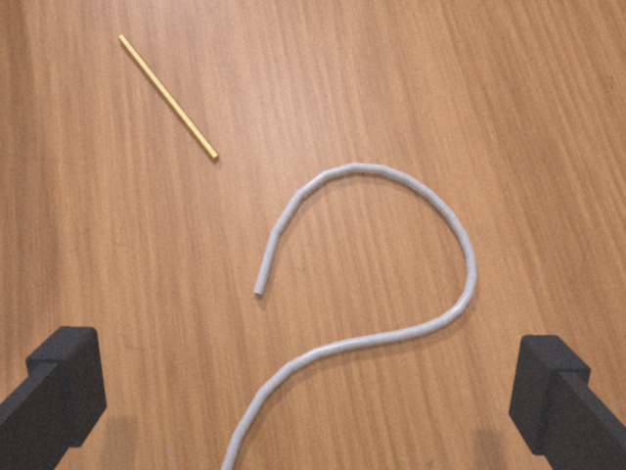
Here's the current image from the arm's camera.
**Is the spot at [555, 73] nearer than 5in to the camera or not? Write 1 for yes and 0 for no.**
0

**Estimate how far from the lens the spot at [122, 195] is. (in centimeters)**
17.6

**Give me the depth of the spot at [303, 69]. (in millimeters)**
194

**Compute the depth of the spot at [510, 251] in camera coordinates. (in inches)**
7.0

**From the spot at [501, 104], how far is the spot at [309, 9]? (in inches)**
3.6

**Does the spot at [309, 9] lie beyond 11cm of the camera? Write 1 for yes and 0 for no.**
1

